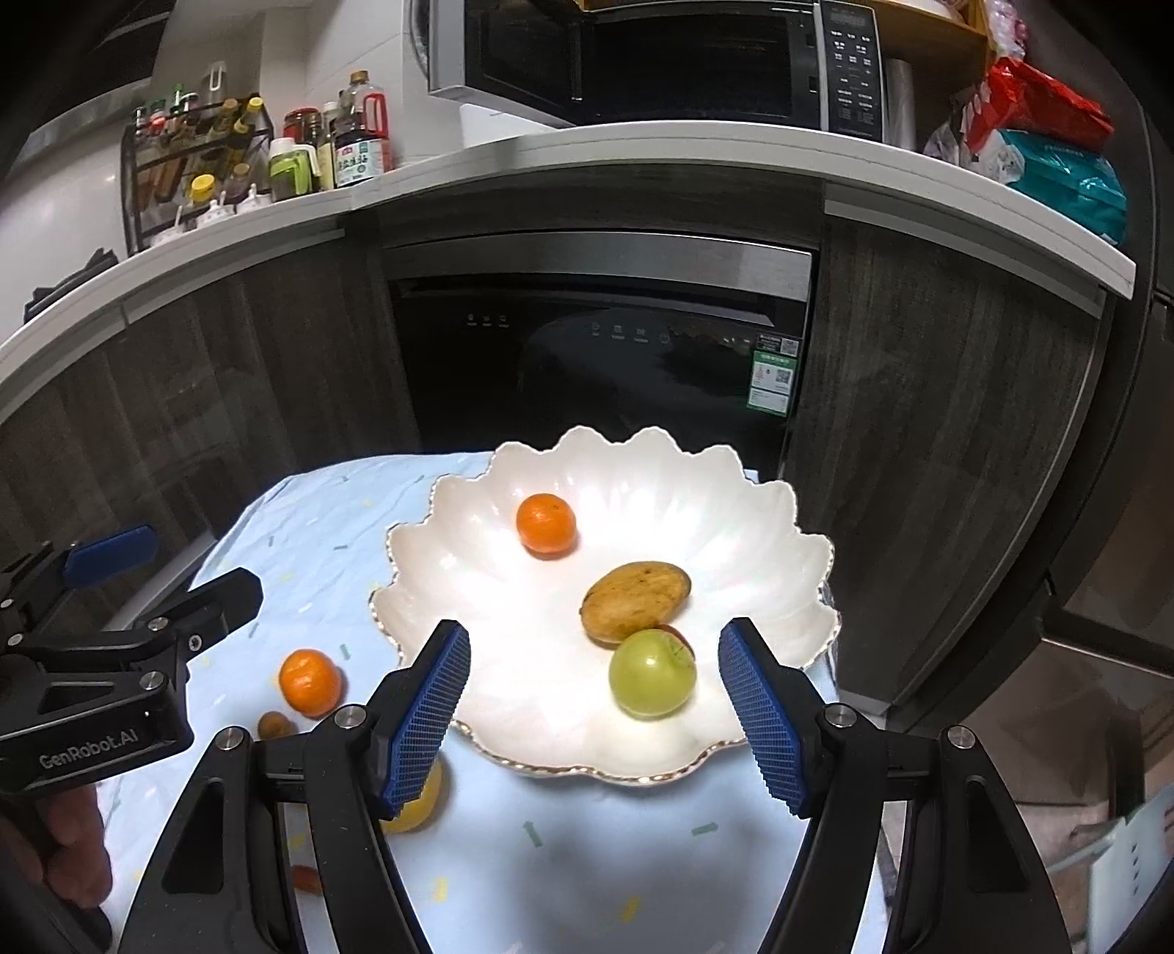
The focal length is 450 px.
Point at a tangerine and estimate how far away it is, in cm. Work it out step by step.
Location: (544, 521)
Opposite edges: (546, 493), (546, 555)
Apparent span = 555 − 493 = 62 px
Physical span ≈ 4.6 cm
Distance from the camera = focal length × physical span ÷ apparent span = 450 × 4.6 ÷ 62 = 33.4 cm
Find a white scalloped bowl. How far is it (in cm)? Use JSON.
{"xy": [540, 710], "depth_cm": 24.2}
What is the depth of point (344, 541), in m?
0.371
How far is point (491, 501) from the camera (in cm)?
34.9
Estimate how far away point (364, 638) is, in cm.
29.1
